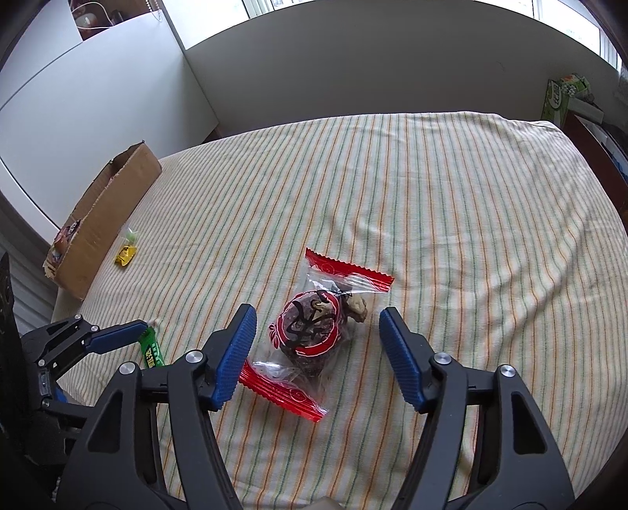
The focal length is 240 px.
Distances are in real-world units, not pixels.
How far do you reckon the spot at column 473, row 238 is from the spot at column 379, row 133?
Answer:
About 14.8 cm.
The spot at column 471, row 173 — depth?
Answer:
About 16.7 cm.
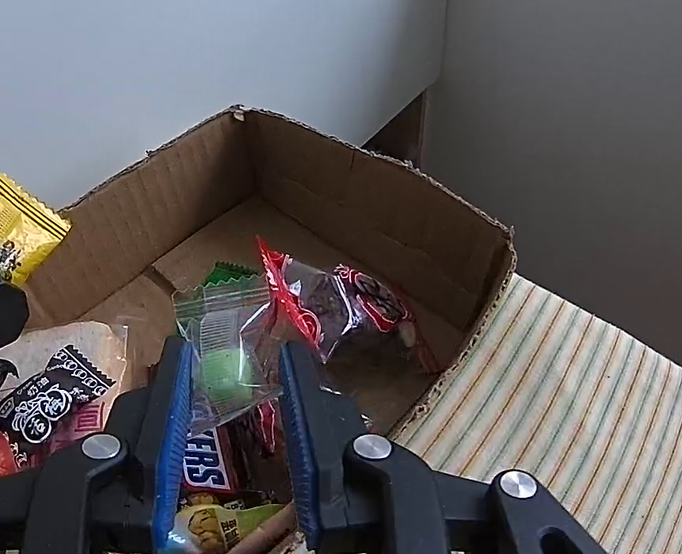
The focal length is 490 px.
How far do you reckon the spot at column 577, row 391 is from the spot at column 558, row 151?
Answer:
About 48.8 cm.
The spot at column 316, row 293 — depth?
Answer:
About 17.9 cm.
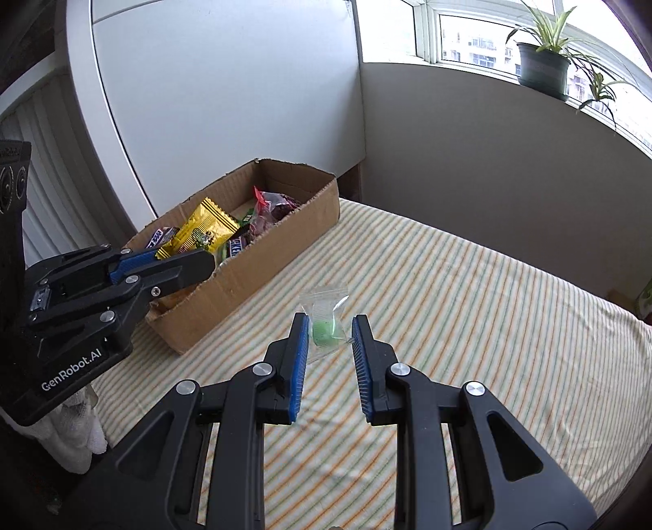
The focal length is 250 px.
How far do you reckon the spot at column 177, row 175 is from the spot at column 324, row 298?
Answer:
About 33.2 cm.
The spot at column 299, row 329 — depth?
Answer:
About 10.3 cm.
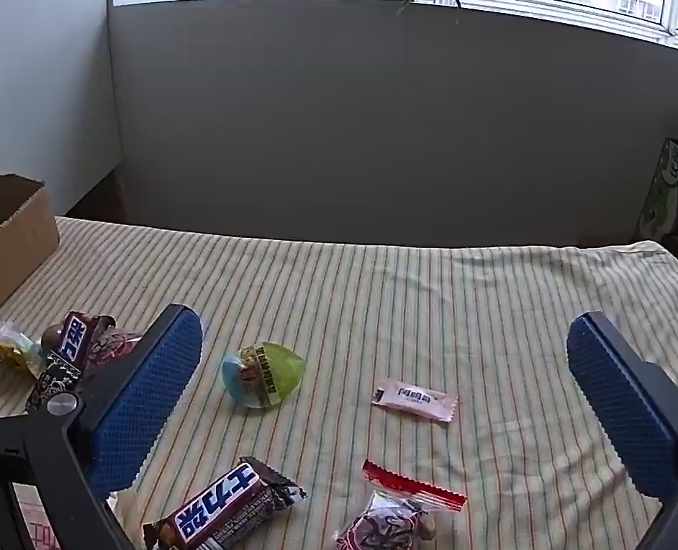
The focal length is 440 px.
How far do you reckon the spot at column 306, row 376 is from the spot at column 271, row 480?
Answer:
About 8.6 cm.
The spot at column 306, row 376 — depth?
Answer:
About 28.2 cm.
